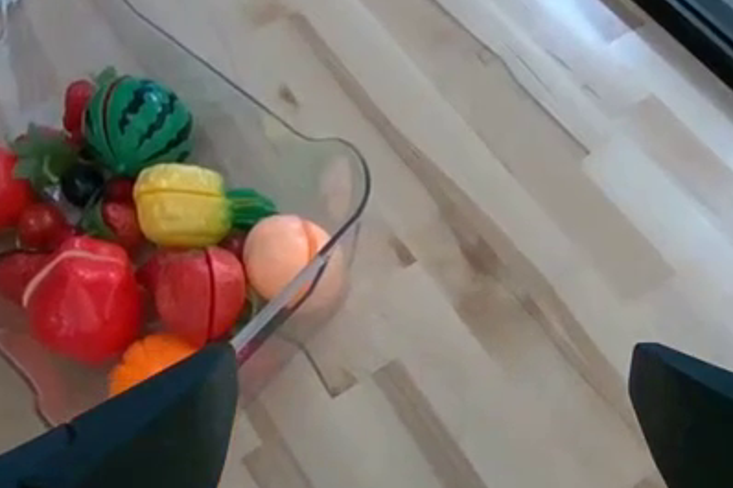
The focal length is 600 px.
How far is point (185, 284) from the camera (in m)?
0.299
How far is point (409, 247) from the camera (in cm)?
37.4
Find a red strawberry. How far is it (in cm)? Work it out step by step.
Pixel: (15, 269)
Edges: (1, 293), (26, 252)
Apparent size = sqrt((26 - 1)**2 + (293 - 252)**2) = 48 px
Actual size ~ 2.6 cm
Distance = focal length * actual size / apparent size = 600 * 2.6 / 48 = 32.5 cm
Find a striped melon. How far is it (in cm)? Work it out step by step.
Pixel: (137, 120)
Edges: (88, 138), (186, 107)
Apparent size = sqrt((186 - 88)**2 + (138 - 107)**2) = 103 px
Actual size ~ 5.7 cm
Distance = focal length * actual size / apparent size = 600 * 5.7 / 103 = 33.2 cm
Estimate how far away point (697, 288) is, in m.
0.369
